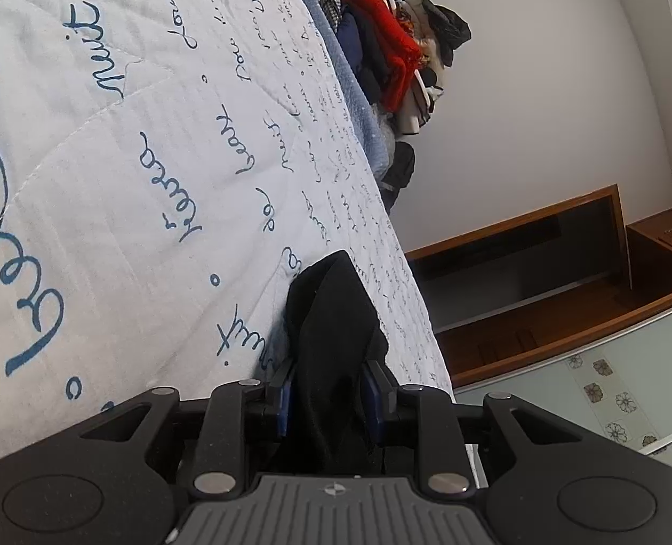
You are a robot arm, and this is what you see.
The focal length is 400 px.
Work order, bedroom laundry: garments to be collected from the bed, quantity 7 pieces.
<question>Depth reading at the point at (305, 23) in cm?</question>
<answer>It's roughly 56 centimetres from the lens.</answer>
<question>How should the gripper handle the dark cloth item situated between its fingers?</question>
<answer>It should grip the fabric firmly and lift it slowly so that it does not slip or drag the bedding along.</answer>
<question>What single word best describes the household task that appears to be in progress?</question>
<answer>Tidying</answer>
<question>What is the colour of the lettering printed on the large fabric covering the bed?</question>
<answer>The lettering is blue.</answer>
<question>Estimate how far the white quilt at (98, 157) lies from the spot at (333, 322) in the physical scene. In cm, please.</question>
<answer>That's roughly 11 centimetres.</answer>
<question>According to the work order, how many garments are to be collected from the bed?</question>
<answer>The work order specifies 7 pieces.</answer>
